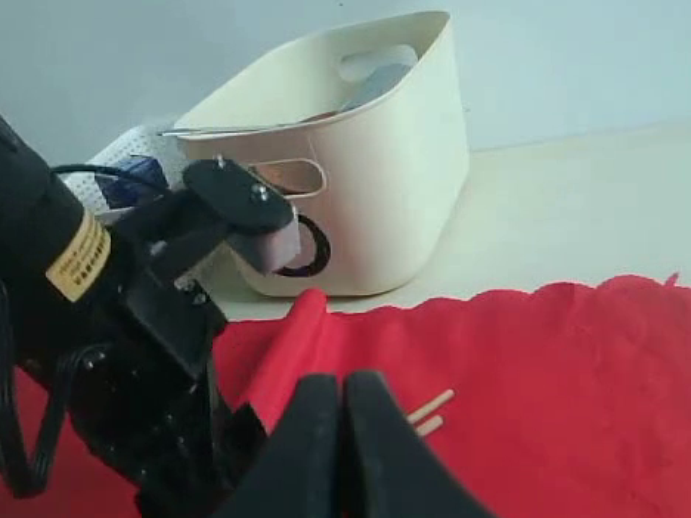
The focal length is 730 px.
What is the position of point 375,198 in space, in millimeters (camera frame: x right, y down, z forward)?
(21, -41, 494)

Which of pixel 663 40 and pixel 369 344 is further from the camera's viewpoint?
pixel 663 40

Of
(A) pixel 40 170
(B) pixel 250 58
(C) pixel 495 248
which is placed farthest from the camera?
(B) pixel 250 58

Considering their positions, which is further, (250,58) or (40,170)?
(250,58)

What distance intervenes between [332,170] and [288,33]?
252 mm

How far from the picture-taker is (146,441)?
11.17 inches

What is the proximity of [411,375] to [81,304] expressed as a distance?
0.22 m

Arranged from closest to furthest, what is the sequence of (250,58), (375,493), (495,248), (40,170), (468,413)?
(375,493) → (40,170) → (468,413) → (495,248) → (250,58)

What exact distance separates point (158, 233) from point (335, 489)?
0.718 ft

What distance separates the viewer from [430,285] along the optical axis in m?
0.53

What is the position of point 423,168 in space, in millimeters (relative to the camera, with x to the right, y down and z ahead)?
(56, -66, 528)

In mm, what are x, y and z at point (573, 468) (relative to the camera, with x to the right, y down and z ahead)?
(106, 97, 349)

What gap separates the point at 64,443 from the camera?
0.47 metres

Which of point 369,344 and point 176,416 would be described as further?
point 369,344

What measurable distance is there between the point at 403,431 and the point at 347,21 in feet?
1.99

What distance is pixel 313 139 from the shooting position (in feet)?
1.51

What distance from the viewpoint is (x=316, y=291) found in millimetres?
532

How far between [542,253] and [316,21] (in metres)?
0.30

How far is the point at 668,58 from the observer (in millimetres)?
612

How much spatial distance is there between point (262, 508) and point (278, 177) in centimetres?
44.8

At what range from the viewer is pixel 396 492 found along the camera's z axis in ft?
0.27

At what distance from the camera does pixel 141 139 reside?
74.5 centimetres

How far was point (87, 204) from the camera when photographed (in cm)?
64.6
